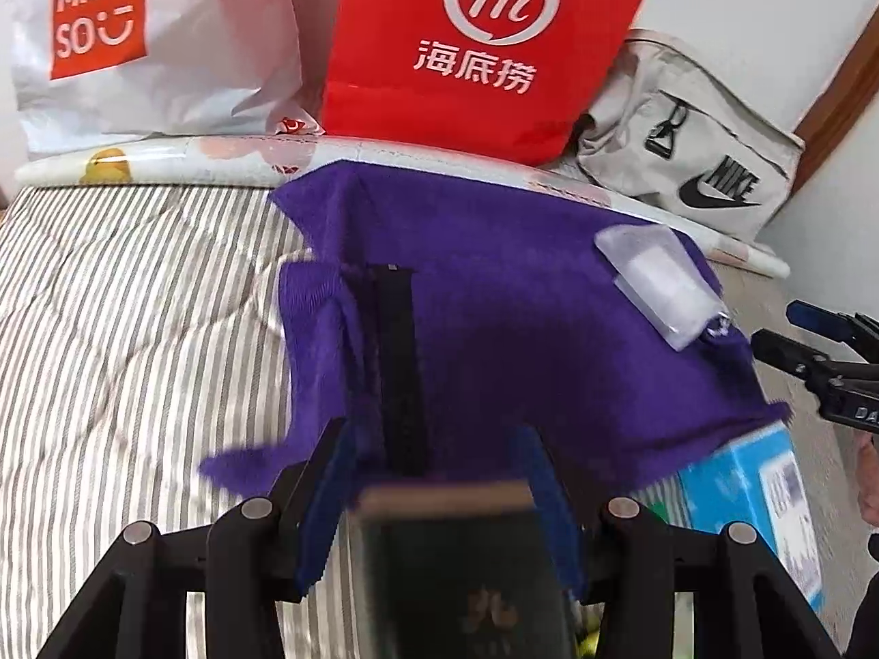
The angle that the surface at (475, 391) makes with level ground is 4°.
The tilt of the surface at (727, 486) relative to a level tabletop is 88°.
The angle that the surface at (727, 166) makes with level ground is 64°.
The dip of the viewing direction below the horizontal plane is 54°.
